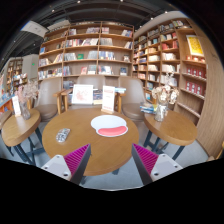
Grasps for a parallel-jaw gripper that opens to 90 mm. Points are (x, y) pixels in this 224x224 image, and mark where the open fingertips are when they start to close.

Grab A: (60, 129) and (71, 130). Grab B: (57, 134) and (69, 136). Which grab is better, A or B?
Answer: B

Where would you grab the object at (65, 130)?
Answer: [[57, 133], [69, 136]]

